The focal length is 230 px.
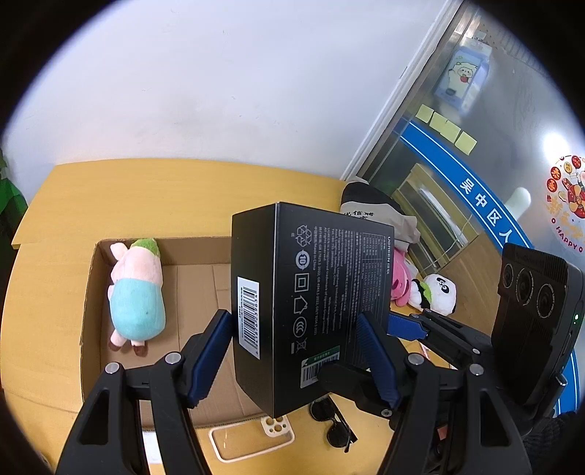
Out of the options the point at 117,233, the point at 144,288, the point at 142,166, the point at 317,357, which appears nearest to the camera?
the point at 317,357

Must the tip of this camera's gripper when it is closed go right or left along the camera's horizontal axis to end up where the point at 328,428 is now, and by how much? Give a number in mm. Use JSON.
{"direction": "right", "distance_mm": 67}

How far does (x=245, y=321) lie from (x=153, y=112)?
759mm

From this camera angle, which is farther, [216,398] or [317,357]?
[216,398]

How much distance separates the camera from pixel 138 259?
307 mm

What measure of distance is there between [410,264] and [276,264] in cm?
81.9

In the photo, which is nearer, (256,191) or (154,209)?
(154,209)

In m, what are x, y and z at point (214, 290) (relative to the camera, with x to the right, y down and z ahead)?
(-0.165, 0.079, 0.438)

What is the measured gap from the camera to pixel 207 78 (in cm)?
49.0

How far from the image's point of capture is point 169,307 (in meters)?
0.376

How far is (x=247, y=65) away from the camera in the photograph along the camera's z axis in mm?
496

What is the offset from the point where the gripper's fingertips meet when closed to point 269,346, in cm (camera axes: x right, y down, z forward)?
(-1.1, 0.7, -3.8)

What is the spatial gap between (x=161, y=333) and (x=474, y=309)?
921mm

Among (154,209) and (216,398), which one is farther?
(154,209)

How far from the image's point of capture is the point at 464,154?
0.587m

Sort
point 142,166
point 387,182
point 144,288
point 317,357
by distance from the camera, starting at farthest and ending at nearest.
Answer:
point 387,182
point 142,166
point 144,288
point 317,357

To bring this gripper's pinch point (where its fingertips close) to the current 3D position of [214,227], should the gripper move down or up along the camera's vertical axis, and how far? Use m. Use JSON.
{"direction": "up", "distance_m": 0.097}

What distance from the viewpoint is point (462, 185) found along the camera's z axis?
617 millimetres

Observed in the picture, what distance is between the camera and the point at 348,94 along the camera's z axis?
671mm

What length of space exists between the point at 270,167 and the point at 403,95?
0.666m

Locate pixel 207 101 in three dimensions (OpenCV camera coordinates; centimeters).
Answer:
(-27.7, -48.1, 55.4)

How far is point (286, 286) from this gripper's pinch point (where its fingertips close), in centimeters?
4.3

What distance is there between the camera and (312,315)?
0.103m

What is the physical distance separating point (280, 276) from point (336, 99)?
83.9 centimetres

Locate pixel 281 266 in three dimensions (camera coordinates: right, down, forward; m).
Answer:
(-0.005, 0.006, 0.091)

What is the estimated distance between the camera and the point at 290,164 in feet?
2.881

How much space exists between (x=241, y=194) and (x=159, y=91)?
45.3 cm
